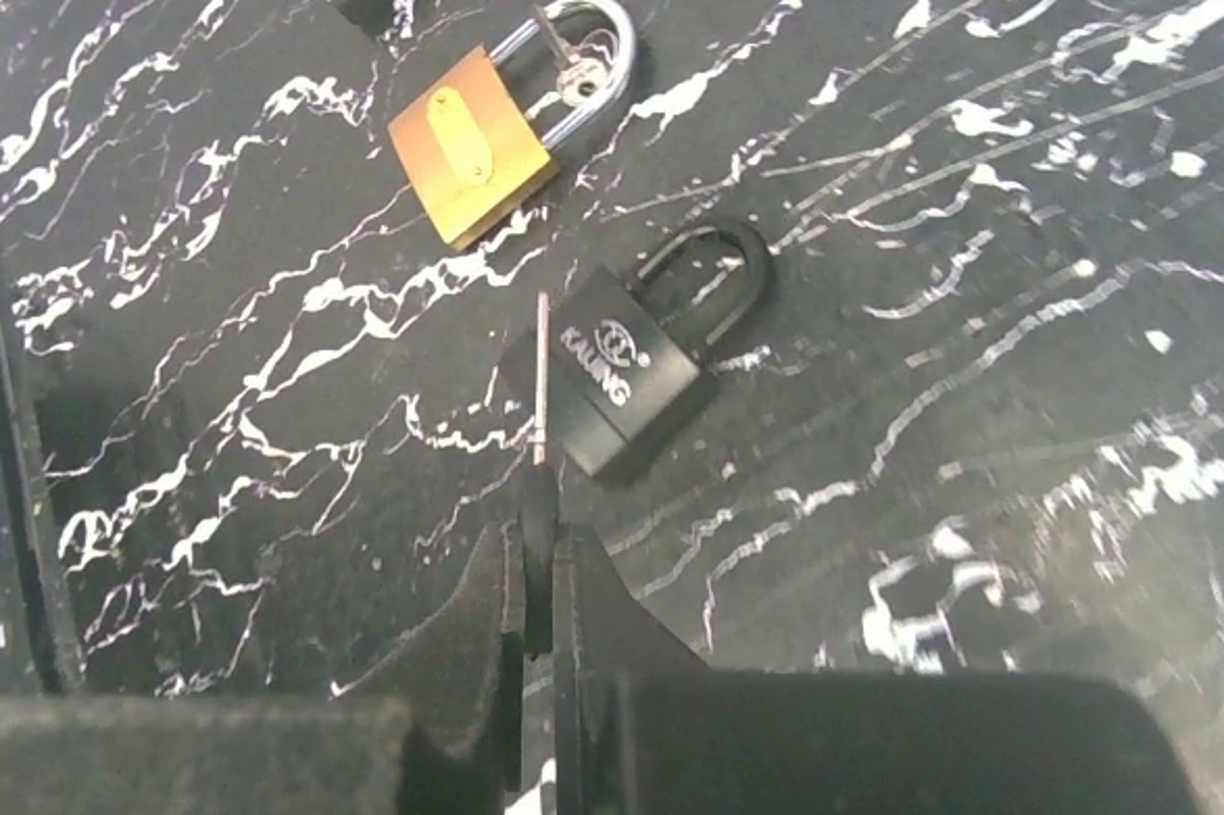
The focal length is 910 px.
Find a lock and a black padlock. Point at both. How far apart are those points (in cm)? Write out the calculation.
Lock: pixel (480, 161), depth ~ 32.9 cm
Black padlock: pixel (632, 384), depth ~ 27.4 cm
Difference across the image ~ 9.8 cm
Depth difference = 32.9 - 27.4 = 5.5 cm
Distance = sqrt(difference across the image**2 + depth difference**2) = sqrt(9.8**2 + 5.5**2) = 11.2 cm
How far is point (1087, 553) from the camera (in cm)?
23.0
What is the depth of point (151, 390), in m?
0.416
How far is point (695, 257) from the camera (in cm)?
29.9
